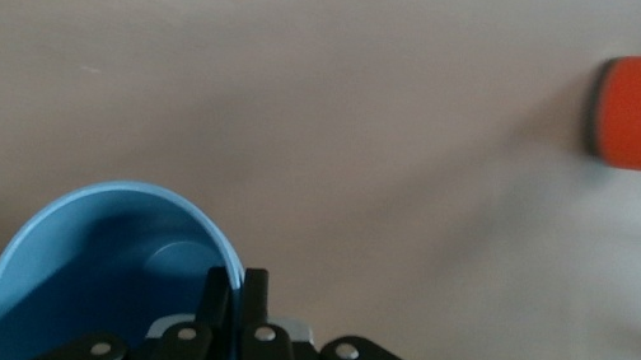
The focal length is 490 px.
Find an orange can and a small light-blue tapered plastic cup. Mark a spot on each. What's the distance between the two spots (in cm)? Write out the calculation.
Orange can: at (630, 106), depth ~ 69.8 cm
Small light-blue tapered plastic cup: at (116, 257), depth ~ 18.8 cm
Offset in the image plane ~ 58.1 cm
Depth offset = 69.8 - 18.8 = 51.0 cm
Straight-line distance = sqrt(offset in the image plane**2 + depth offset**2) = sqrt(58.1**2 + 51.0**2) = 77.3 cm
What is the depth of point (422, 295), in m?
0.555
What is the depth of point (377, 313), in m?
0.510
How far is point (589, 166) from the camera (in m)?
0.790
